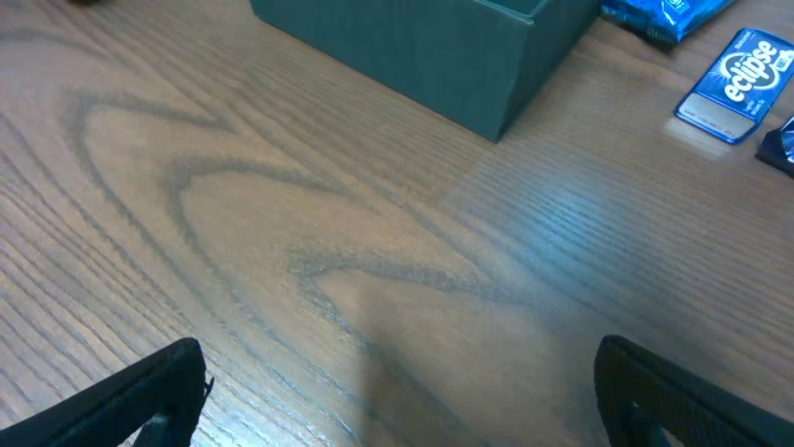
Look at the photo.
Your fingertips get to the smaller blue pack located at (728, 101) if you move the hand 19 cm to the right, 4 cm up and 16 cm forward.
